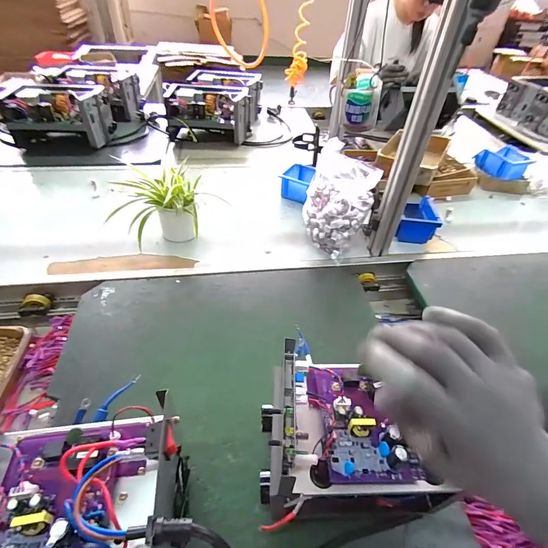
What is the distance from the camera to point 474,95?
73.52 inches

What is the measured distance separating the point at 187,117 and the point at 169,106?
0.073 meters

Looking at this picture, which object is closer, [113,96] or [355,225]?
[355,225]

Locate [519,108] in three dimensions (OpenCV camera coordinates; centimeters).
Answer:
(117.5, -79.1, 159.7)

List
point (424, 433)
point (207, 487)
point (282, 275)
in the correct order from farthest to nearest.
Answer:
point (282, 275) → point (207, 487) → point (424, 433)

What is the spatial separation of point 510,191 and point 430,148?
30.3 cm

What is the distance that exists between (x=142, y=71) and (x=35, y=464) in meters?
2.258

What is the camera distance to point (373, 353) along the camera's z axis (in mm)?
220

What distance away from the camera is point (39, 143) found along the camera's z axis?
3.829 feet

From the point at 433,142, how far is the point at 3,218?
1.434m

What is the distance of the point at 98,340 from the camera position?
0.595m

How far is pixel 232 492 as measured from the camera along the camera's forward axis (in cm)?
45.1

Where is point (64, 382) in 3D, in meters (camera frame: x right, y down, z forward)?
(-0.338, 0.176, 0.539)

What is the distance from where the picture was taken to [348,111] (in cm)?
53.8

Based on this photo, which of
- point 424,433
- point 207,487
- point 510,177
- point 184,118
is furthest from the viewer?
point 184,118

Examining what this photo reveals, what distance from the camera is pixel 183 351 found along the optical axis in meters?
0.635

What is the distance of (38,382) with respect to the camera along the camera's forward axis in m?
0.634

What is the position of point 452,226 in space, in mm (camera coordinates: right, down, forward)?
(524, -141, 980)

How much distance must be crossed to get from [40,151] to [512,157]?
162.2 cm

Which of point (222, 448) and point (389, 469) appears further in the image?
point (222, 448)

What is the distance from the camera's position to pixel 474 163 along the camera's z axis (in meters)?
1.153

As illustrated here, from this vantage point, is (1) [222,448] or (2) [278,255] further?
(2) [278,255]

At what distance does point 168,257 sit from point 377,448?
601mm
